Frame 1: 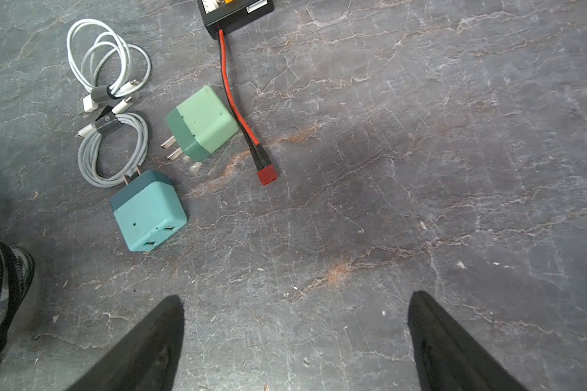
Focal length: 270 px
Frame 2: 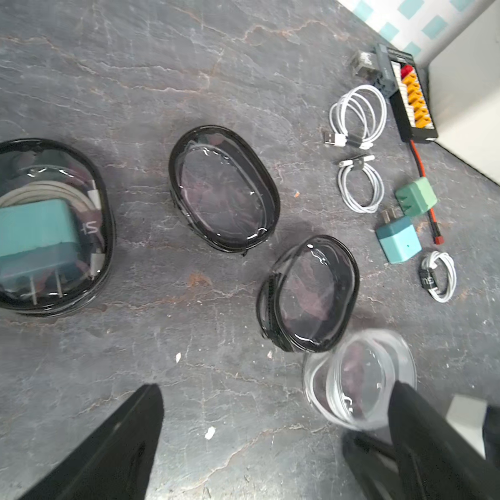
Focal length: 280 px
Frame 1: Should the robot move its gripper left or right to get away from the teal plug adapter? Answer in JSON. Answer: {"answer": "right"}
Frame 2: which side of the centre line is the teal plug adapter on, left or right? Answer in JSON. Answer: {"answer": "right"}
